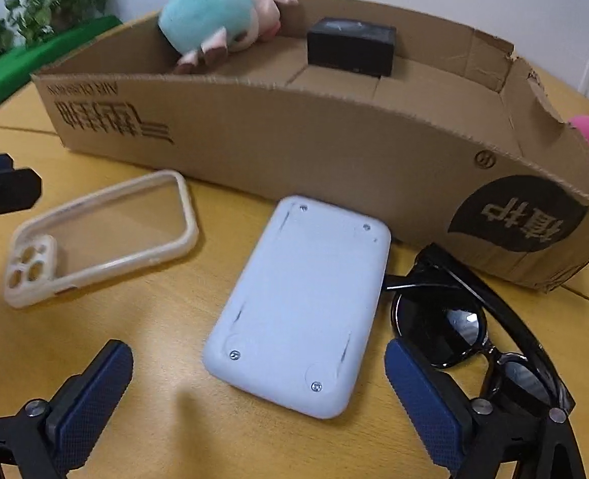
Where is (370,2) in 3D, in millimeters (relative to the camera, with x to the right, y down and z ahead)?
(114, -322, 329)

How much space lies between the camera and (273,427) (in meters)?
0.122

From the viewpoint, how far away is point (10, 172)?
8.5 cm

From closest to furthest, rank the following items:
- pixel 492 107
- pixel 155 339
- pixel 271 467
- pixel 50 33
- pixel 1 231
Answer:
pixel 271 467, pixel 155 339, pixel 1 231, pixel 492 107, pixel 50 33

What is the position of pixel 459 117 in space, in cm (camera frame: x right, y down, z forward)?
(17.5, -12.6, 27.6)

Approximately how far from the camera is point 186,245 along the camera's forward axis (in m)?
0.174

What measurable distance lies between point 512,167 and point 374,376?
0.115 meters

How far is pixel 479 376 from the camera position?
135 millimetres

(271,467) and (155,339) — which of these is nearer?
(271,467)

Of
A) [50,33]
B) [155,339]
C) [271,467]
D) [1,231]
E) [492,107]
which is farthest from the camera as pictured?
[50,33]

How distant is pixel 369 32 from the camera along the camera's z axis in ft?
0.995

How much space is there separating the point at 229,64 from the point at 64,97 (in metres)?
0.210

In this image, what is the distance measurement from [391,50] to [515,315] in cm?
29.4

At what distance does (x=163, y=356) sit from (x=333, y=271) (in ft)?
0.308

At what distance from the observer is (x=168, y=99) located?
0.152 m

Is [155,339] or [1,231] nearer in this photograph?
[155,339]

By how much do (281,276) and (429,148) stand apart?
0.287 ft

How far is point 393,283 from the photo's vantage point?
156 mm

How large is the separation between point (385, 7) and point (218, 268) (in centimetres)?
40.5

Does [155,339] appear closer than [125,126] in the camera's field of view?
Yes

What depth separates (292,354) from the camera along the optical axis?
0.119 metres

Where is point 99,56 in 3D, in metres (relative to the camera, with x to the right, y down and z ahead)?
(-0.192, -0.192, 0.232)

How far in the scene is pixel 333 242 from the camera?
0.504 feet
